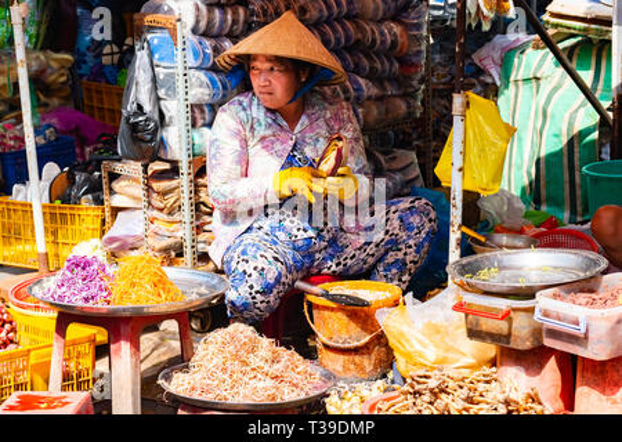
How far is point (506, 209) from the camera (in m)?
5.797
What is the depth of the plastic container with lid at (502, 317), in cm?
316.8
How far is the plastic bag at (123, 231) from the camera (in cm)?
517.2
